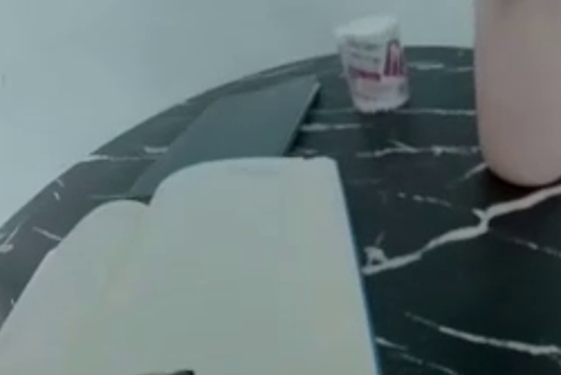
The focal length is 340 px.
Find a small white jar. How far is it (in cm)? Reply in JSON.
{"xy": [369, 61], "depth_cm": 26.2}
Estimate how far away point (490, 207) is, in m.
0.166
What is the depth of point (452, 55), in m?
0.348
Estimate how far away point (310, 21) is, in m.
0.589
